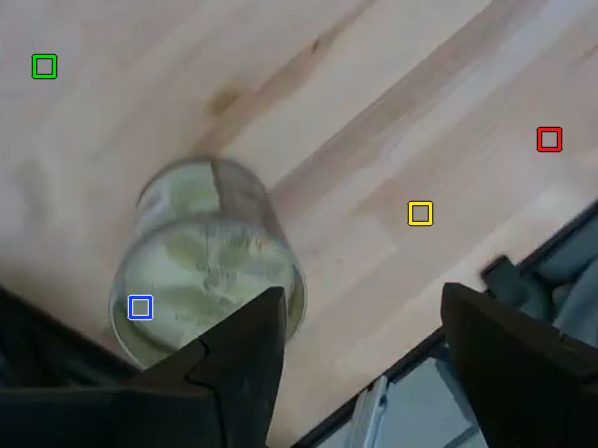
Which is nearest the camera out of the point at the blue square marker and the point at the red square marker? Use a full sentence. For the point at the blue square marker versus the point at the red square marker, closer to the camera is the point at the blue square marker.
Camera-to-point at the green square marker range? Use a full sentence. The distance from the camera to the point at the green square marker comes out to 19 centimetres.
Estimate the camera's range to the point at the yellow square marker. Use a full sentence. The camera sees the point at the yellow square marker at a depth of 28 centimetres.
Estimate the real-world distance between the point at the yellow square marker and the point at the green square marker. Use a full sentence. The point at the yellow square marker and the point at the green square marker are 23 centimetres apart.
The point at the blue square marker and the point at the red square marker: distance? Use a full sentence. The Euclidean distance from the point at the blue square marker to the point at the red square marker measures 29 centimetres.
